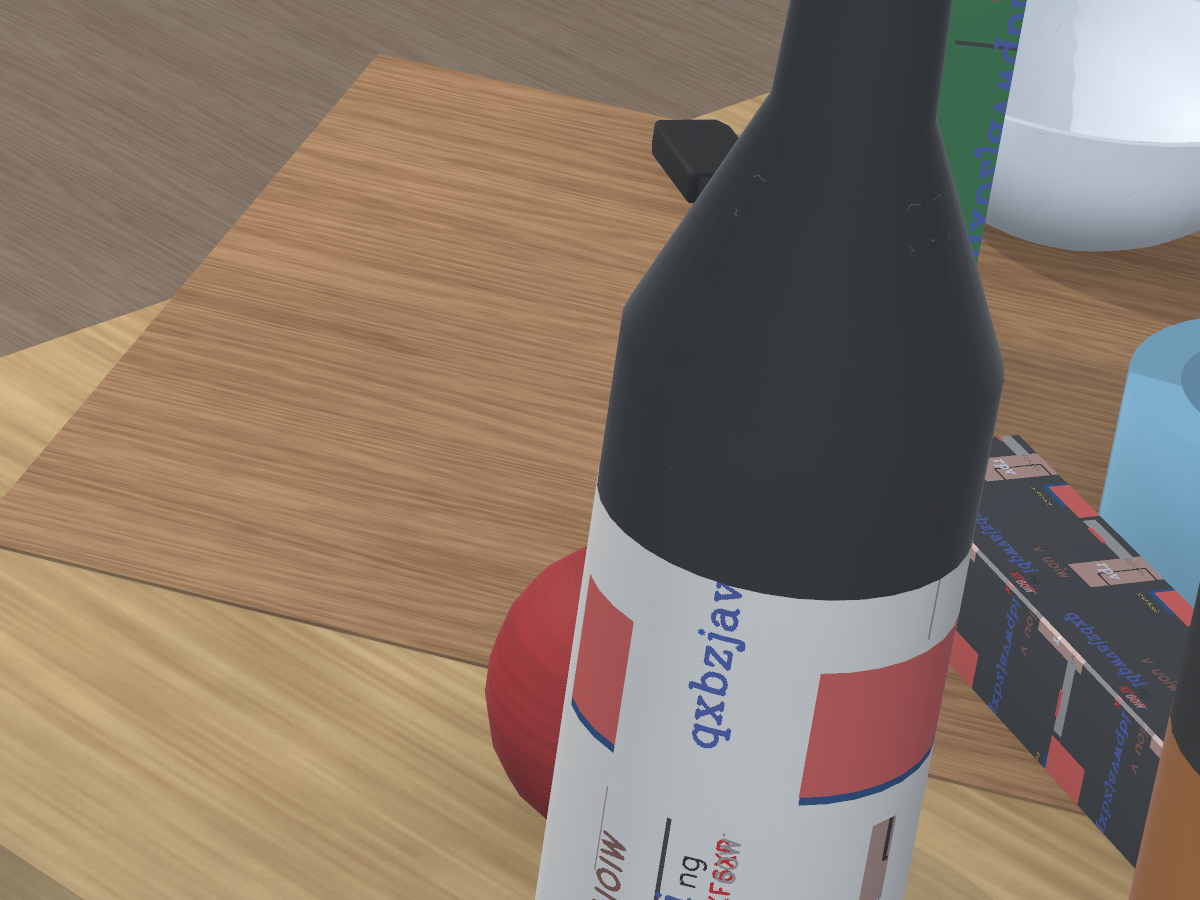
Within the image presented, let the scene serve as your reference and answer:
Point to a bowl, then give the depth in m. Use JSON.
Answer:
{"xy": [1107, 94], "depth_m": 1.442}

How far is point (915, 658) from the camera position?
872mm

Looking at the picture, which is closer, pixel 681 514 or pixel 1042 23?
pixel 681 514

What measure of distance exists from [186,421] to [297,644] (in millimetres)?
116

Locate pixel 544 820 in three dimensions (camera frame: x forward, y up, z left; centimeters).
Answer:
(105.1, -8.8, 1.3)

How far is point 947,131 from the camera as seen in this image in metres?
1.195

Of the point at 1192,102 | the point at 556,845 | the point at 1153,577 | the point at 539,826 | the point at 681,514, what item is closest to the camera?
the point at 681,514

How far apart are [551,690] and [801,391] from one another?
7.49 inches

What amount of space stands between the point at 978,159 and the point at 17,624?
29.3cm

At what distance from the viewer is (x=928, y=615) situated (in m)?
0.869

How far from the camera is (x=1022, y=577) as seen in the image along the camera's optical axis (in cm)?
111.0

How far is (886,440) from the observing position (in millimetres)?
839

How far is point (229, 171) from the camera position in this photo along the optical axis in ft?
10.187

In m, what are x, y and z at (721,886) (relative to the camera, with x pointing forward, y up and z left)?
(0.883, -0.087, -0.024)

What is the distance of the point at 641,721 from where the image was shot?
875 mm

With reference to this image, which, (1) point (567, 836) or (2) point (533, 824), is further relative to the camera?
(2) point (533, 824)

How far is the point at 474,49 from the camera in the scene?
132.15 inches

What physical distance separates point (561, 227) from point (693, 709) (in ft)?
1.613
